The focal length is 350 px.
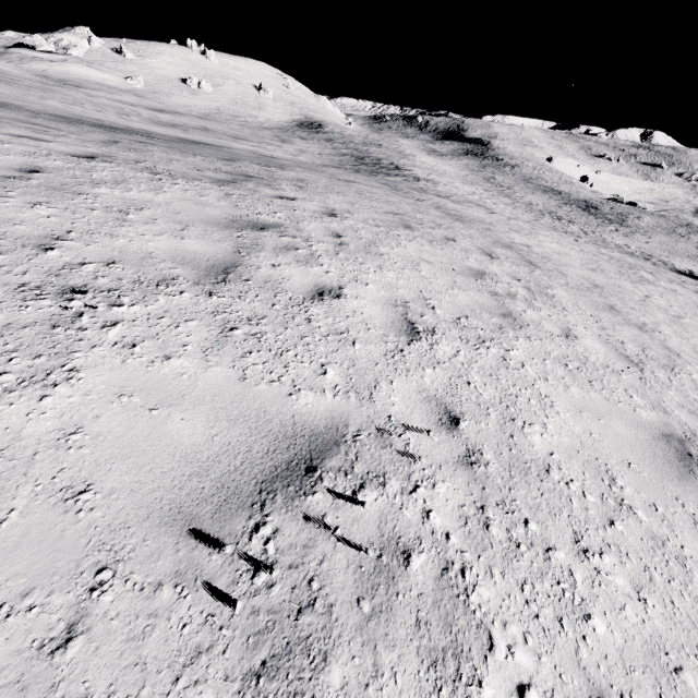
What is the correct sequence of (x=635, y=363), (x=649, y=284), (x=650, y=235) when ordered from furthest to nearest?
(x=650, y=235)
(x=649, y=284)
(x=635, y=363)

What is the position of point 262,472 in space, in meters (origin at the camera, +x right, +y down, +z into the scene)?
(-0.50, 0.72, 2.03)

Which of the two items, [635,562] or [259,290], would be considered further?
[259,290]

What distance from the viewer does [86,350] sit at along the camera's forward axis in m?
2.35

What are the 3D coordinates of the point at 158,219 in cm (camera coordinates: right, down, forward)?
(-239, -162, 439)

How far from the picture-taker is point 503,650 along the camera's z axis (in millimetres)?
1666

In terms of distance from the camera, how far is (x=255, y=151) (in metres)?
34.8

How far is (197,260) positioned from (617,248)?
44781mm

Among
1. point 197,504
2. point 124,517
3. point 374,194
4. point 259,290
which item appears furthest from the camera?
point 374,194

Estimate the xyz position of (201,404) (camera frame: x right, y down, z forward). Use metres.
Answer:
(-0.97, 0.36, 2.28)

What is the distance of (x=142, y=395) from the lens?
220 cm

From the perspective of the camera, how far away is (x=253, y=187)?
7.32m

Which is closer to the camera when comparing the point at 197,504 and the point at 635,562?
the point at 197,504

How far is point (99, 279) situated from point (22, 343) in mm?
964

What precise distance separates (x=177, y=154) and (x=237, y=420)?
889cm

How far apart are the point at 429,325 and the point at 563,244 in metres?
18.3

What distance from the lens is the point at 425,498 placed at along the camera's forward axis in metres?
2.23

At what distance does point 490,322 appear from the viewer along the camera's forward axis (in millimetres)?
4957

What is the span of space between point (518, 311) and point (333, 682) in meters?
5.58

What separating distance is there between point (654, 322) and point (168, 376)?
1086cm

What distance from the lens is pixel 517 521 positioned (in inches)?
90.7

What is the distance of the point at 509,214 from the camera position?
32.6 metres

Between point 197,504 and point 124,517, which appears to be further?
point 197,504
